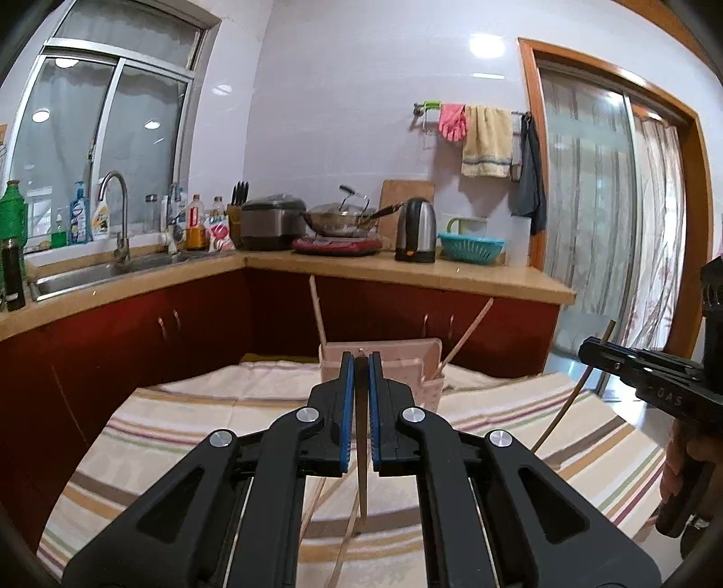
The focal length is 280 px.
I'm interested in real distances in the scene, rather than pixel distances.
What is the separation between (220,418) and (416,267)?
69.9 cm

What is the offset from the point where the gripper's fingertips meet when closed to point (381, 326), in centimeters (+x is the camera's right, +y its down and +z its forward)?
(5.9, 7.3, 73.6)

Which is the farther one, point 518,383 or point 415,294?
point 415,294

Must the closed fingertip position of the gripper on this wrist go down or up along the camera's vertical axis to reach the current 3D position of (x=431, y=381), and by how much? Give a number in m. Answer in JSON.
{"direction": "down", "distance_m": 0.095}

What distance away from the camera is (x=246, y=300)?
103.3cm

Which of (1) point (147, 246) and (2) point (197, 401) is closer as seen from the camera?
(2) point (197, 401)

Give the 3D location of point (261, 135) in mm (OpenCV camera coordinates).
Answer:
(-642, -1003, 1494)

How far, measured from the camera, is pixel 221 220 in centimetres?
116.8

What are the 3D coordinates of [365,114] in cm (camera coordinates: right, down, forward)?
(1.6, -94.7, 126.8)

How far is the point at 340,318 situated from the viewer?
0.909m

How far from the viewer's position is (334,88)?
128.3cm

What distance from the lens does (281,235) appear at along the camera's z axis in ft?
3.688

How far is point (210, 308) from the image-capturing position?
0.849 metres

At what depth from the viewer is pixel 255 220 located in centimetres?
108.5

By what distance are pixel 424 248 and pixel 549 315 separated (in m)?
0.474

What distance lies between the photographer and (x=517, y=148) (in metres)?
1.032

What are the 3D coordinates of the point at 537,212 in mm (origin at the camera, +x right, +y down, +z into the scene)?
(765, -347, 1009)

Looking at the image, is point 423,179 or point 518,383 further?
point 423,179

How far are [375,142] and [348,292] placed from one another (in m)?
0.881

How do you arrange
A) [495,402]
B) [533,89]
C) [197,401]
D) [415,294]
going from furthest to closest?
[533,89], [415,294], [495,402], [197,401]

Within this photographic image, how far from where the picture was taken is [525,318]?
28.02 inches

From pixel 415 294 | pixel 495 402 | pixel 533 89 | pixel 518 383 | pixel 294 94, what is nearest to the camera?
pixel 495 402

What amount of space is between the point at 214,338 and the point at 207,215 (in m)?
0.652

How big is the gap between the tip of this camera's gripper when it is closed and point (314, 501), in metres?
0.264

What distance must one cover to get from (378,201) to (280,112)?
894 millimetres

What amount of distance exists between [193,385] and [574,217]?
6.063 feet

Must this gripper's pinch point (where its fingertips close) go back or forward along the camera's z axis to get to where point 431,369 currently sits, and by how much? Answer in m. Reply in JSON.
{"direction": "forward", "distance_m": 0.297}
